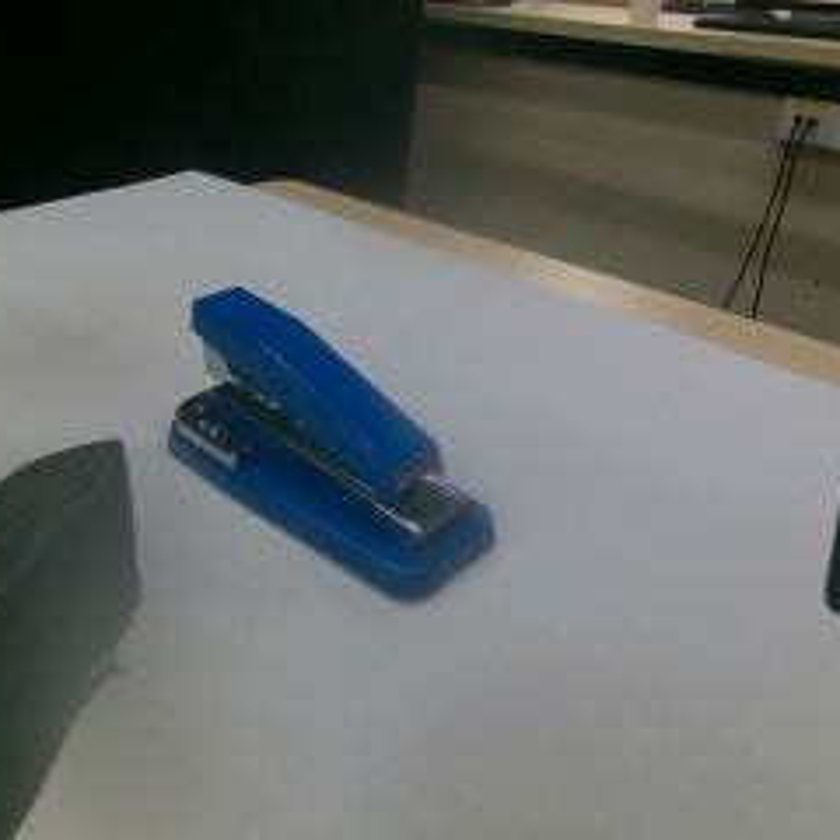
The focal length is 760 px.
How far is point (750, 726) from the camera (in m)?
0.20
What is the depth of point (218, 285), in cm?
44.9
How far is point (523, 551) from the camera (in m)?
0.26
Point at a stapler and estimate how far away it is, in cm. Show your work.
Pixel: (292, 435)
Edge pixels: (273, 520), (369, 383)
Apparent span = √((369 - 273)² + (520 - 383)²) = 167 px
Physical span ≈ 5.8 cm
Distance = focal length × physical span / apparent span = 760 × 5.8 / 167 = 26.4 cm
